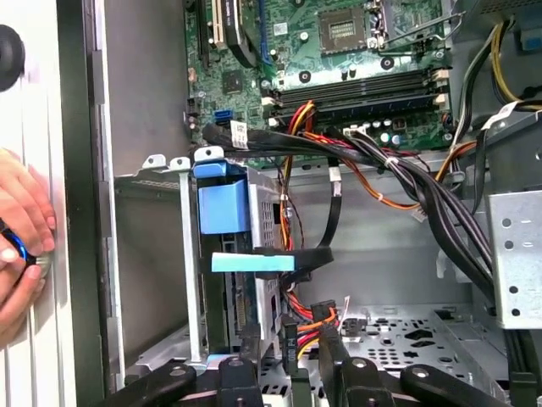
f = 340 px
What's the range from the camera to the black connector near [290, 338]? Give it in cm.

Somewhere near 15.7 centimetres.

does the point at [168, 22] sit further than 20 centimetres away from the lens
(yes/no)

Yes

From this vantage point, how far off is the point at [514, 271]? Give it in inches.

Estimated at 5.9 inches.

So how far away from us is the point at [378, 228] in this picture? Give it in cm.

Roughly 31.6 centimetres from the viewpoint.

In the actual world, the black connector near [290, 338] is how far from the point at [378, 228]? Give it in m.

Around 0.188 metres.

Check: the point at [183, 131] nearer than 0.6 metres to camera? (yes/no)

Yes

